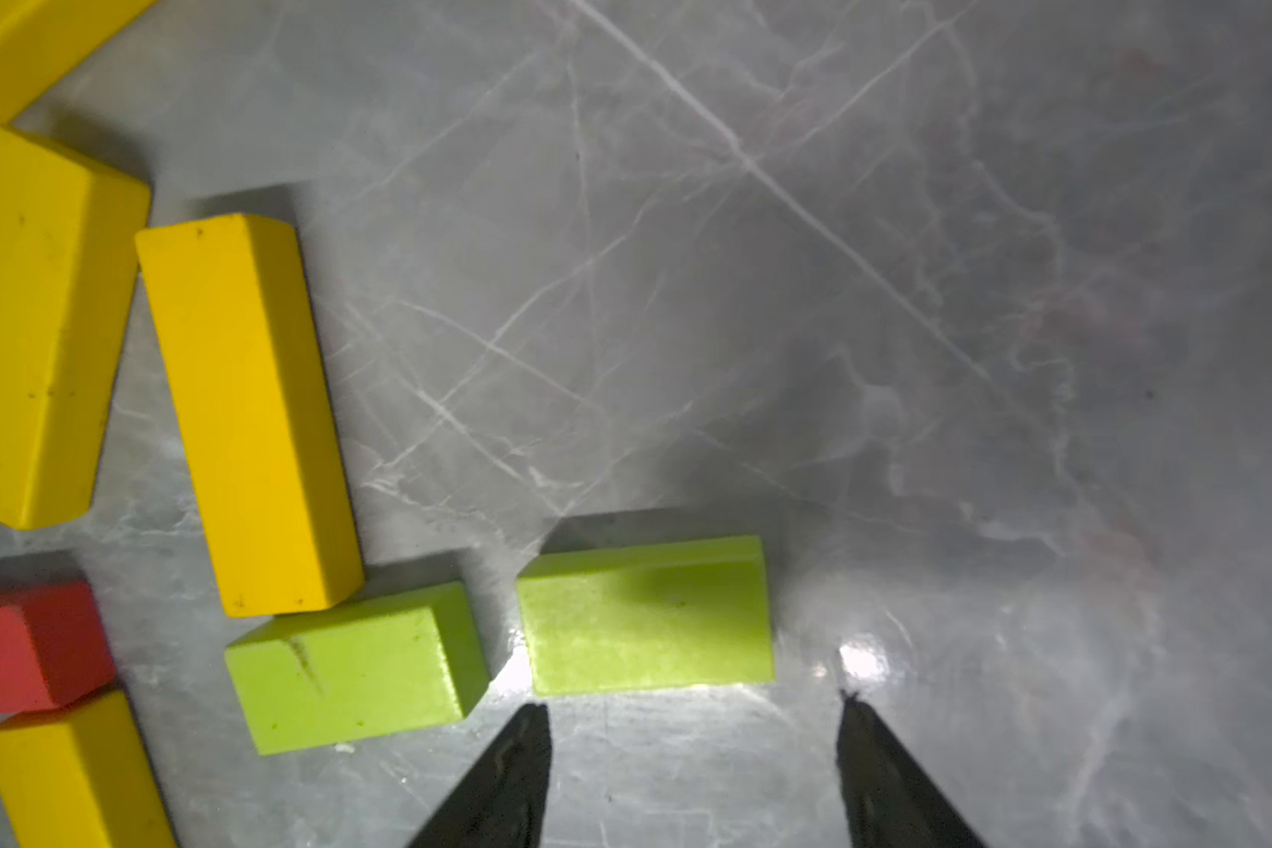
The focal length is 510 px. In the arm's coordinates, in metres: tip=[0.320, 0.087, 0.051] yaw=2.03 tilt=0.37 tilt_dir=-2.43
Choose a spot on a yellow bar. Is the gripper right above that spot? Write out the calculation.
Yellow bar: at (74, 773)
Where the gripper would land: (690, 660)
Offset right in the image ≈ -0.171 m
Offset up in the image ≈ -0.041 m
Image right, in the arm's axes = (cos(yaw), sin(yaw)) = (cos(2.03), sin(2.03)) = (-0.443, 0.896)
Image up, in the arm's axes = (-sin(yaw), cos(yaw)) = (-0.896, -0.443)
Move = offset right × image right + offset up × image up = -0.171 × (-0.443, 0.896) + (-0.041) × (-0.896, -0.443) = (0.112, -0.135) m
New position = tip + move = (0.320, 0.087) + (0.112, -0.135) = (0.432, -0.048) m
Length of the move = √(0.112² + (-0.135)²) = 0.175 m
Lined up (within 0.02 m)? 0.175 ≥ 0.02, so no
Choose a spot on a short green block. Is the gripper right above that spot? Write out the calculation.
Short green block: at (653, 616)
Where the gripper would land: (690, 660)
Offset right in the image ≈ -0.009 m
Offset up in the image ≈ 0.010 m
Image right, in the arm's axes = (cos(yaw), sin(yaw)) = (cos(2.03), sin(2.03)) = (-0.443, 0.896)
Image up, in the arm's axes = (-sin(yaw), cos(yaw)) = (-0.896, -0.443)
Move = offset right × image right + offset up × image up = -0.009 × (-0.443, 0.896) + 0.010 × (-0.896, -0.443) = (-0.005, -0.012) m
New position = tip + move = (0.320, 0.087) + (-0.005, -0.012) = (0.315, 0.075) m
Length of the move = √((-0.005)² + (-0.012)²) = 0.013 m
Lined up (within 0.02 m)? 0.013 < 0.02, so yes
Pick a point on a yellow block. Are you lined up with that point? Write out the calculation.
Yellow block: at (225, 266)
Where the gripper would land: (690, 660)
Offset right in the image ≈ -0.109 m
Offset up in the image ≈ 0.084 m
Image right, in the arm's axes = (cos(yaw), sin(yaw)) = (cos(2.03), sin(2.03)) = (-0.443, 0.896)
Image up, in the arm's axes = (-sin(yaw), cos(yaw)) = (-0.896, -0.443)
Move = offset right × image right + offset up × image up = -0.109 × (-0.443, 0.896) + 0.084 × (-0.896, -0.443) = (-0.027, -0.135) m
New position = tip + move = (0.320, 0.087) + (-0.027, -0.135) = (0.293, -0.048) m
Length of the move = √((-0.027)² + (-0.135)²) = 0.138 m
Lined up (within 0.02 m)? 0.138 ≥ 0.02, so no
